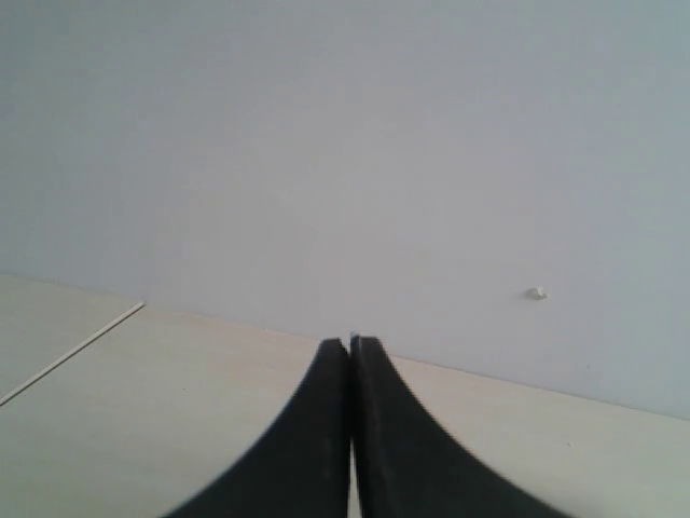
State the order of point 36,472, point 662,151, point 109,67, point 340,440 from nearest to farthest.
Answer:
point 340,440 → point 36,472 → point 662,151 → point 109,67

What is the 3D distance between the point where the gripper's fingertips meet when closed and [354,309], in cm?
60.8

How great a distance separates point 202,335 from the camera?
718mm

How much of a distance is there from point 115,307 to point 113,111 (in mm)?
273

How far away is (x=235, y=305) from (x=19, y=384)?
27.8 centimetres

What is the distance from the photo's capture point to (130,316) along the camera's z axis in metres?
0.743

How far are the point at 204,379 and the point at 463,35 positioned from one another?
19.05 inches

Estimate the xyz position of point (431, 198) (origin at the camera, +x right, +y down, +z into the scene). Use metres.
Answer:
(0.110, -0.046, 0.654)

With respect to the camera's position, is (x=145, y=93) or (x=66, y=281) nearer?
(x=145, y=93)

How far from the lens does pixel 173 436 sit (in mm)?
509

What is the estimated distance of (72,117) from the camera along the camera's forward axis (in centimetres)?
71.3

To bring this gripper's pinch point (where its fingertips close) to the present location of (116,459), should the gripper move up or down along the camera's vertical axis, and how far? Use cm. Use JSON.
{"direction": "down", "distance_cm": 16.4}

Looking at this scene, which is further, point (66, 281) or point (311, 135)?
point (66, 281)

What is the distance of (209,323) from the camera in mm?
757

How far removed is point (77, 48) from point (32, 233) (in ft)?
0.929

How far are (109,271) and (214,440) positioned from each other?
0.377 metres

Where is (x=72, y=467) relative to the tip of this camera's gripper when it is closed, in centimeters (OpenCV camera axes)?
(-22.9, 16.4, 33.2)

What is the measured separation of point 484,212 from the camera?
0.648 metres

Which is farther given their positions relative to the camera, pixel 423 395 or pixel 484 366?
pixel 484 366

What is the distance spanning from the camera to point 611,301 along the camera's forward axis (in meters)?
0.652

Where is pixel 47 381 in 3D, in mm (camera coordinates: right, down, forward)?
(-312, 154, 567)

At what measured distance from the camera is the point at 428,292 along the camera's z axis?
0.696 m

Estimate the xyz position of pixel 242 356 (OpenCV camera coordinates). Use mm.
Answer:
(-129, 155, 677)

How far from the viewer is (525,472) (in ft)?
1.745

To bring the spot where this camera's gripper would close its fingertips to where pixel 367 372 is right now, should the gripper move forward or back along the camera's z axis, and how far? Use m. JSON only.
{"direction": "back", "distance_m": 0.023}

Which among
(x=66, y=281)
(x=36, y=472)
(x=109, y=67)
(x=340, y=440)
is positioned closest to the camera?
(x=340, y=440)

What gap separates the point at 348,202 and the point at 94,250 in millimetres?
386
